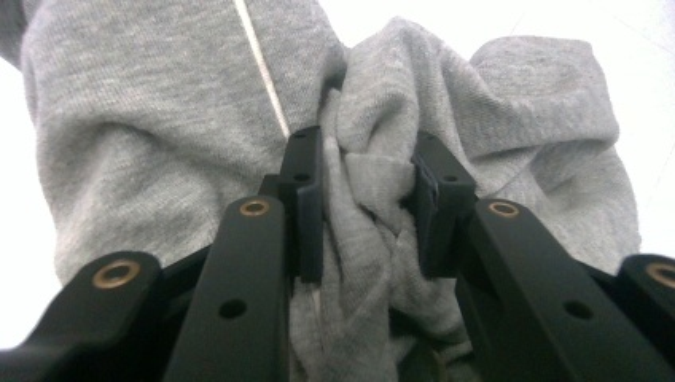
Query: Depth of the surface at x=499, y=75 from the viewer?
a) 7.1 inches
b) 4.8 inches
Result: b) 4.8 inches
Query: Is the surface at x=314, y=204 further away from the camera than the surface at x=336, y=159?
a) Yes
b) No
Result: b) No
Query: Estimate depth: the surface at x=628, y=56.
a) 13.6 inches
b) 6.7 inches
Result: b) 6.7 inches
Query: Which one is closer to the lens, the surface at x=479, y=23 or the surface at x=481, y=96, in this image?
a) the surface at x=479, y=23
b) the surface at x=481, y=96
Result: b) the surface at x=481, y=96
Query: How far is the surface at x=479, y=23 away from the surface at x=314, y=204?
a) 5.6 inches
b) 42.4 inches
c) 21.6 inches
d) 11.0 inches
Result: a) 5.6 inches
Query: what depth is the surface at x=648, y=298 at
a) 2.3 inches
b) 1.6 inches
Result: a) 2.3 inches
